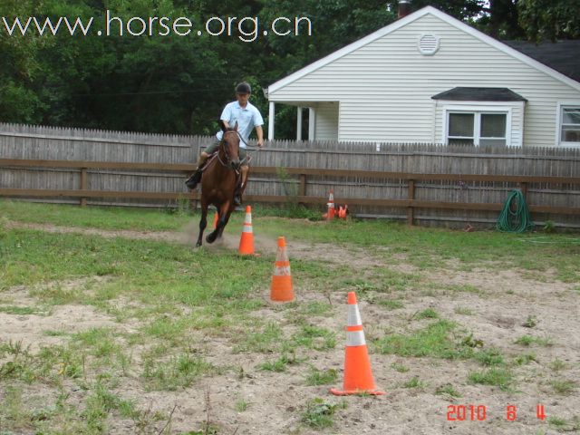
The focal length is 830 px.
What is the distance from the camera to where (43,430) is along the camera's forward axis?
16.6ft

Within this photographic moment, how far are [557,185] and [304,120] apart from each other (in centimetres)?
2155

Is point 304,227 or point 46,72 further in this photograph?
point 46,72

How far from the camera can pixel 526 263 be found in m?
13.4

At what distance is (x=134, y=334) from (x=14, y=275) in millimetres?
3141

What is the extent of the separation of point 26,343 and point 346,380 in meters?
2.85

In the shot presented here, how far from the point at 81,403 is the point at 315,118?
22952mm

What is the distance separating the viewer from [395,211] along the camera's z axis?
2111 cm

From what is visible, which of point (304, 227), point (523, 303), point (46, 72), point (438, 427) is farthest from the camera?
point (46, 72)

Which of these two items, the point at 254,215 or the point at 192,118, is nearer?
the point at 254,215

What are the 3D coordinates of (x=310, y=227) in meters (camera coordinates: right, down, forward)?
(0.47, 0.22, 18.92)

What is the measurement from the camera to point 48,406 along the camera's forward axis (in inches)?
216

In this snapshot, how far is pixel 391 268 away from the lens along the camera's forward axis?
12.3 metres

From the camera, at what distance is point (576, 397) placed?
6.13m

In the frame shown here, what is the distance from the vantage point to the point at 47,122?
39.1 meters

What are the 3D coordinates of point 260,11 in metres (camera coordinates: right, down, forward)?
(-1.45, -10.16, 40.88)

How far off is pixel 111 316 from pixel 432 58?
17.4 meters

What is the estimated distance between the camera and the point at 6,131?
67.9 ft

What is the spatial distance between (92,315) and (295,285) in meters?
2.97

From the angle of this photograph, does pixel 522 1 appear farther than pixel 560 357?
Yes

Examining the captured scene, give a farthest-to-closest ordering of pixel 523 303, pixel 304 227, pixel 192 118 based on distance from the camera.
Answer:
pixel 192 118, pixel 304 227, pixel 523 303

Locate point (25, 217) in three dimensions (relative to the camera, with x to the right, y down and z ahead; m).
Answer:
(-5.66, -0.01, 17.77)

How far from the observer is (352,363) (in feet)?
19.7
